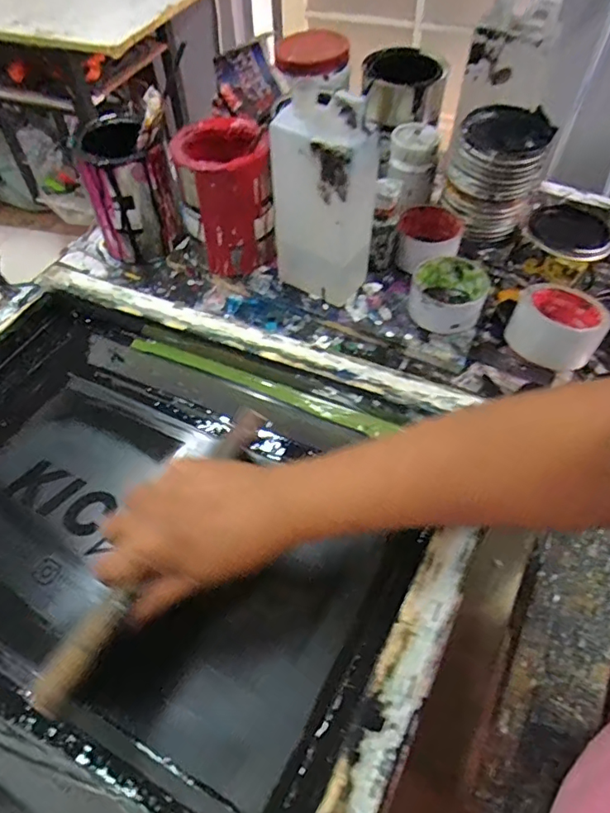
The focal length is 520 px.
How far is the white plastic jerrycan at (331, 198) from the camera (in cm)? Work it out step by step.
Edge pixels: (321, 92), (333, 306)
Physical span ≈ 22.9 cm
Span in pixels = √((333 − 321)² + (306 − 92)²) = 214 px
Distance from the camera = focal length × physical span ÷ span in pixels = 520 × 22.9 ÷ 214 = 55.6 cm
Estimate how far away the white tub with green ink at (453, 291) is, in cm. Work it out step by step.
Edge pixels: (408, 294), (488, 294)
Physical span ≈ 9.2 cm
Span in pixels = 488 − 408 = 80 px
Distance from the camera = focal length × physical span ÷ span in pixels = 520 × 9.2 ÷ 80 = 59.8 cm
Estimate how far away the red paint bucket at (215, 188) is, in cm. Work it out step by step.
Edge pixels: (217, 116), (227, 279)
Physical span ≈ 19.6 cm
Span in pixels = √((227 − 217)² + (279 − 116)²) = 163 px
Distance from the camera = focal length × physical span ÷ span in pixels = 520 × 19.6 ÷ 163 = 62.5 cm
